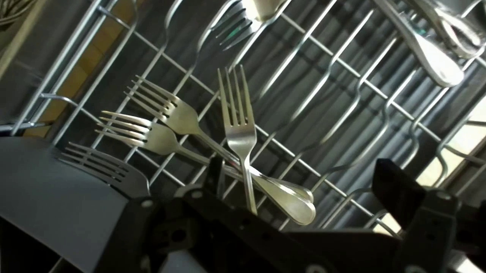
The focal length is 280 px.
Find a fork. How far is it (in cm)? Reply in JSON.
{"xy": [103, 166], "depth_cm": 26.0}
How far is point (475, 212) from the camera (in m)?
0.112
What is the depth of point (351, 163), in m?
0.262
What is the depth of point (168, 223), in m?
0.109
